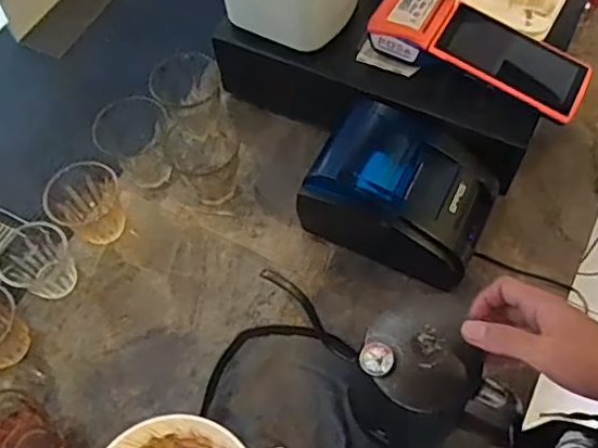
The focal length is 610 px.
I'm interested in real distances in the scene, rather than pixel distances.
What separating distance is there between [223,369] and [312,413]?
9.7 cm

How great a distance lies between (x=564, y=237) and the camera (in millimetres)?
655

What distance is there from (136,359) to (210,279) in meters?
0.109

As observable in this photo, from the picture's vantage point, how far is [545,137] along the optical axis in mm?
710

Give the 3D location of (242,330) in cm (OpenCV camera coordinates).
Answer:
(-5.7, 10.7, 61.5)

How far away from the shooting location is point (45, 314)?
629mm

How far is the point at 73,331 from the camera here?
0.620 meters

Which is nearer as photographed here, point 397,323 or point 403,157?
point 397,323

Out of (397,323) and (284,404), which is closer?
(397,323)

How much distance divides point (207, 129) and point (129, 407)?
310mm

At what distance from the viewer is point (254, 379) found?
0.589 metres

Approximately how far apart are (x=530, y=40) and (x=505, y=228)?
0.642ft

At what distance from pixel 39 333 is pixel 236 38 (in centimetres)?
37.3

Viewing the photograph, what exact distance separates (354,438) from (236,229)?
25.1cm

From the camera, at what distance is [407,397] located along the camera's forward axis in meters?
0.445

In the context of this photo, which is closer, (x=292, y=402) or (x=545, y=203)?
(x=292, y=402)

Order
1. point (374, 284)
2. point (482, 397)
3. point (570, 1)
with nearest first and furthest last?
point (482, 397) → point (374, 284) → point (570, 1)

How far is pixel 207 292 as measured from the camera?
0.635 m

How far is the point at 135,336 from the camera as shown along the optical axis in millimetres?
611

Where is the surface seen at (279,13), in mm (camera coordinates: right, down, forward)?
(-20, -216, 624)

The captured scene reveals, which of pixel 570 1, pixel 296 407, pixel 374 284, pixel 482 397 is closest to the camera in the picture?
pixel 482 397

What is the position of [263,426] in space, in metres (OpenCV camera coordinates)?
(-0.033, 0.187, 0.566)

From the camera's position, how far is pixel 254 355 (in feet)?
1.962
